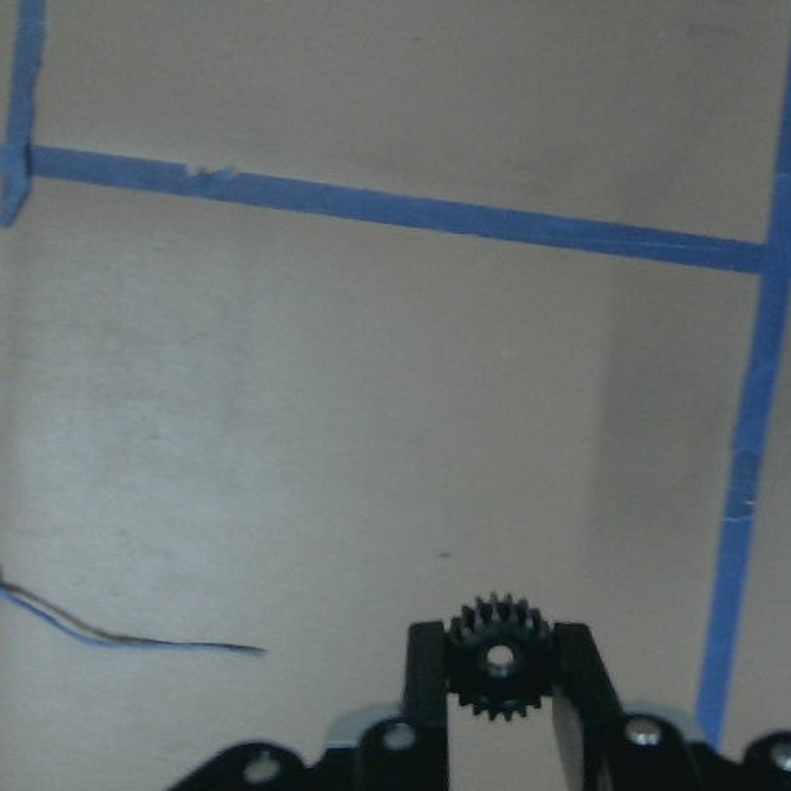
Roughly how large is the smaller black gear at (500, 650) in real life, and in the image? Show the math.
Actual size ≈ 2.1 cm
Edges: (500, 599), (500, 714)
Size in pixels = 714 − 599 = 115 px
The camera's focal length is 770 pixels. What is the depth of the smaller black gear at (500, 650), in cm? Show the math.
Depth = focal length × actual size ÷ size in pixels = 770 × 2.1 ÷ 115 = 14.1 cm
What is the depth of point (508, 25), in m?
0.242
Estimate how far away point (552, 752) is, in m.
0.109
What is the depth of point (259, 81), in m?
0.244
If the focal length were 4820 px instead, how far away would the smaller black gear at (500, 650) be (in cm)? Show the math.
Depth = focal length × actual size ÷ size in pixels = 4820 × 2.1 ÷ 115 = 88.0 cm
